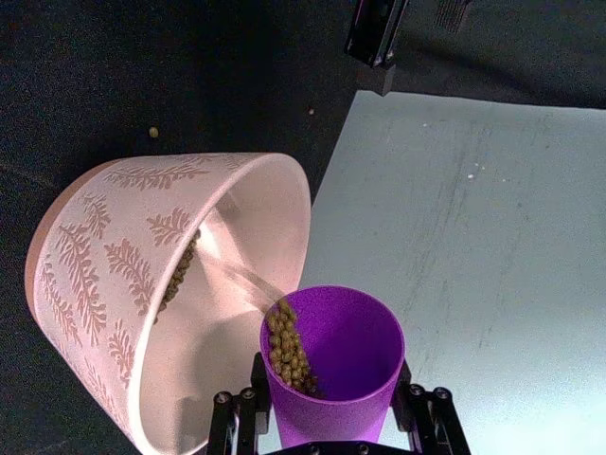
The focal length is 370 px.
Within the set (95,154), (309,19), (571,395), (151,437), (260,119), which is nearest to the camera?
(151,437)

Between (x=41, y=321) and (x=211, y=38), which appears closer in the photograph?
(x=41, y=321)

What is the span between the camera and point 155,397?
168 mm

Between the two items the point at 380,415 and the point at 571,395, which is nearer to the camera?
the point at 380,415

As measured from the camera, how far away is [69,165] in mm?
156

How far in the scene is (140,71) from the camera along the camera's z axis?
0.574 feet

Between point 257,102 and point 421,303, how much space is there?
0.533 metres

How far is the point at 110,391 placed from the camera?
0.384ft

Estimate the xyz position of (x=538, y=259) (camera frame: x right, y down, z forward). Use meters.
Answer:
(0.422, 0.056, 0.661)

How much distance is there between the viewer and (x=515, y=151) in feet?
2.367

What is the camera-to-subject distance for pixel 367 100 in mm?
826

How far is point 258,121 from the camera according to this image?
29.0 centimetres

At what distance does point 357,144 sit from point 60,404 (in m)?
0.711

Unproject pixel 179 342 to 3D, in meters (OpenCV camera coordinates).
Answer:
(-0.068, 0.064, 0.207)

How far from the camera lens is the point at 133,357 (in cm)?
10.8

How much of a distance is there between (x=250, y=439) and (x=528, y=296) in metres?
0.675

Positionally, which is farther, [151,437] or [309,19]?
[309,19]

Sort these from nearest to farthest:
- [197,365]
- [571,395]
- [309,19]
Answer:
[197,365] → [309,19] → [571,395]

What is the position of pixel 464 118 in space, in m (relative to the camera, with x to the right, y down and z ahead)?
(0.333, -0.226, 0.763)

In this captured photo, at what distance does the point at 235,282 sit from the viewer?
23.0 centimetres

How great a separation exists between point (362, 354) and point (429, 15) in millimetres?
717

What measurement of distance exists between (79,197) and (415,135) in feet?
2.407

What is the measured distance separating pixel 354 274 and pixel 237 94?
53.1cm
